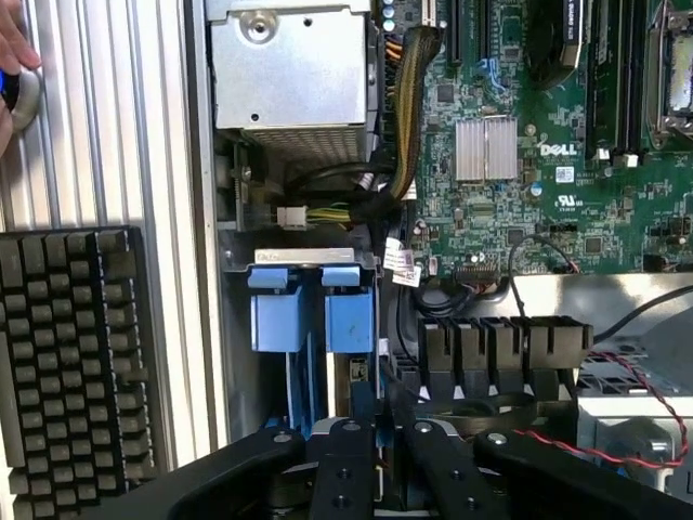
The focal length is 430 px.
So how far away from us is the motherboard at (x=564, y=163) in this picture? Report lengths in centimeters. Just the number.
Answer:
31.5
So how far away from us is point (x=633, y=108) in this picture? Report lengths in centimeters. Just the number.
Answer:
29.4
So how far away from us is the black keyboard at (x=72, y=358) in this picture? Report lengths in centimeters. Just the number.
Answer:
33.3
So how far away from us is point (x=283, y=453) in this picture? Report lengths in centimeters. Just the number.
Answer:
9.5
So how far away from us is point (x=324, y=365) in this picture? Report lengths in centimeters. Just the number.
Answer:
22.0
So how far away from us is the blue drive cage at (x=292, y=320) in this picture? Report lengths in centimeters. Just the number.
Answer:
19.4
